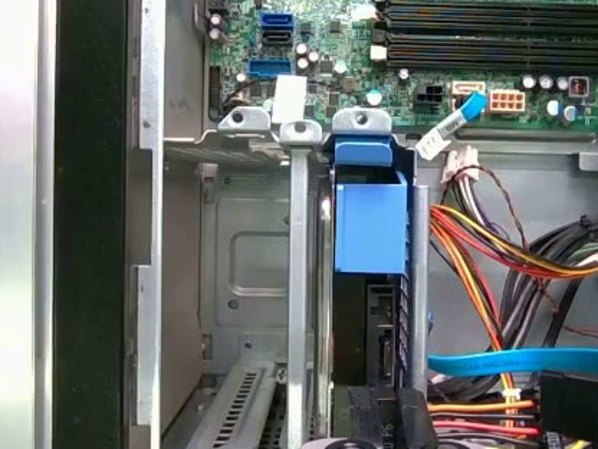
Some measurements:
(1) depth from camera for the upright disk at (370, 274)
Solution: 17.2 cm.
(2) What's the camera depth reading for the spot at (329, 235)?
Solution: 17.3 cm.
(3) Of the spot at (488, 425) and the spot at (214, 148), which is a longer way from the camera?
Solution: The spot at (214, 148).
